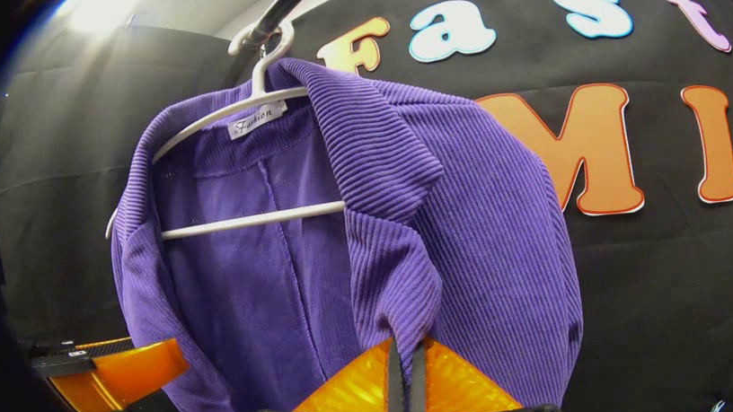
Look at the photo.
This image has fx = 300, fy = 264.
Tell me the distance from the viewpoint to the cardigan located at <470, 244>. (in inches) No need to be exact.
roughly 7in

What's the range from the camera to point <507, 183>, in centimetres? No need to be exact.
roughly 18cm

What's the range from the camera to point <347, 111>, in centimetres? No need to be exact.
roughly 17cm

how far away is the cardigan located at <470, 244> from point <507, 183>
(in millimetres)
roughly 55mm

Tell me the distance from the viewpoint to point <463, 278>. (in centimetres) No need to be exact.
roughly 18cm

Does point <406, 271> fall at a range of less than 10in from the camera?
yes

